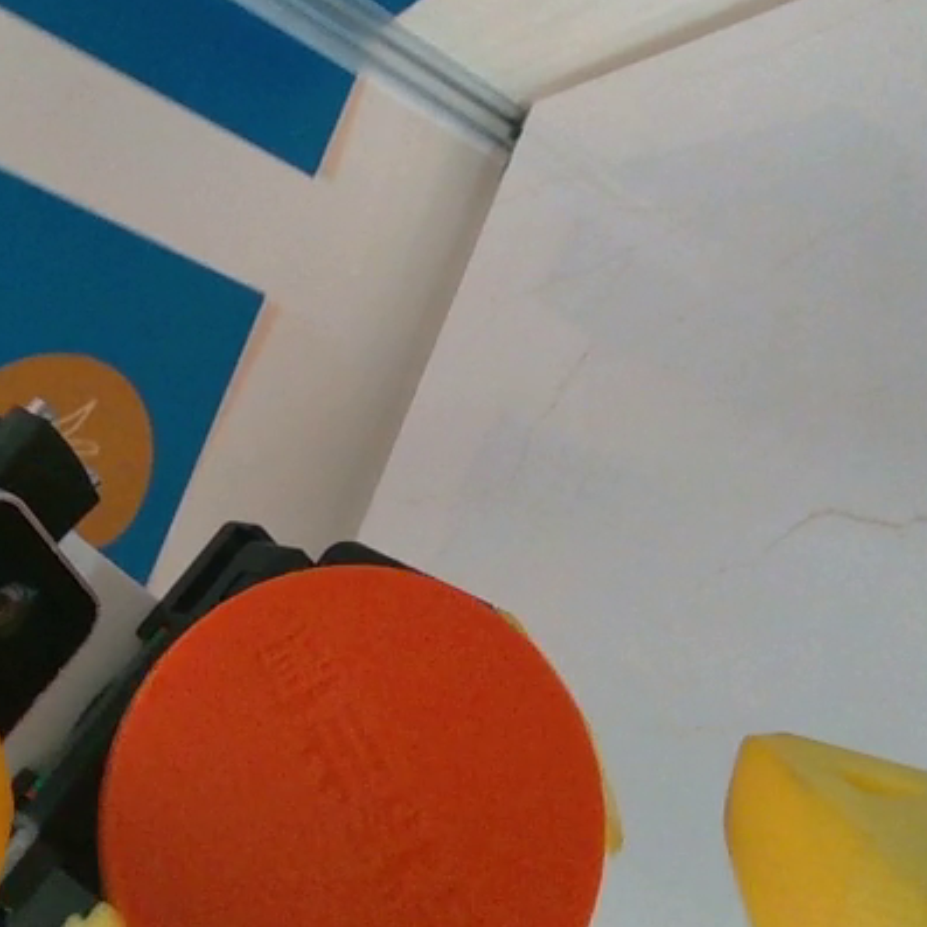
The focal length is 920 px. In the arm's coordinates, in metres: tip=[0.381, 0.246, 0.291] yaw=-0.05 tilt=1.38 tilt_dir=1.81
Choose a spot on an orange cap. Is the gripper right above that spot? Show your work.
Orange cap: at (356, 809)
Where the gripper would land: (368, 774)
Gap right in the picture ≈ 0.003 m
Gap up in the picture ≈ -0.006 m
Picture right, in the arm's axes = (cos(yaw), sin(yaw)) = (cos(-0.05), sin(-0.05)) = (0.999, -0.050)
Picture up, in the arm's axes = (-sin(yaw), cos(yaw)) = (0.050, 0.999)
Move = gap right · picture right + gap up · picture up = 0.003 · (0.999, -0.050) + (-0.006) · (0.050, 0.999) = (0.003, -0.006) m
New position = tip + move = (0.381, 0.246) + (0.003, -0.006) = (0.384, 0.240) m
Length of the move = √(0.003² + (-0.006)²) = 0.007 m
Lined up (within 0.02 m)? 0.007 < 0.02, so yes
